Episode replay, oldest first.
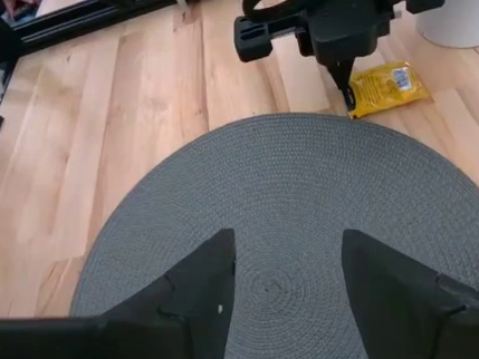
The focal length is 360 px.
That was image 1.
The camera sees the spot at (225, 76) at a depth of 0.452 m.
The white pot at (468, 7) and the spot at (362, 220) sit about 0.225 m from each other.
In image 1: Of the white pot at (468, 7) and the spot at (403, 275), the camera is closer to the spot at (403, 275).
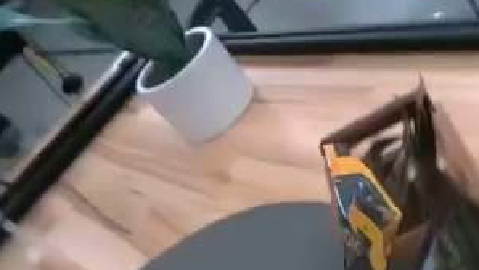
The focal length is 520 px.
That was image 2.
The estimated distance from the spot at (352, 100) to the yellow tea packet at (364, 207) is 0.324 m.
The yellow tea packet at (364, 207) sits 0.126 m from the camera.
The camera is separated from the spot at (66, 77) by 1.408 m.
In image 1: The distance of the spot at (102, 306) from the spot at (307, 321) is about 0.184 m.
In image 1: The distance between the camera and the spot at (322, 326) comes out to 0.263 m.
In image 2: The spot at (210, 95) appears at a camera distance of 0.517 m.
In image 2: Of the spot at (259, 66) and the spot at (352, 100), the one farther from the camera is the spot at (259, 66).
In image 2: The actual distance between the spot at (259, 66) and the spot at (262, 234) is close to 0.254 m.
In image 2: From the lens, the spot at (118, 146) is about 0.674 m away.
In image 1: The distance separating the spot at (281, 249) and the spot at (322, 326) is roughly 0.070 m.
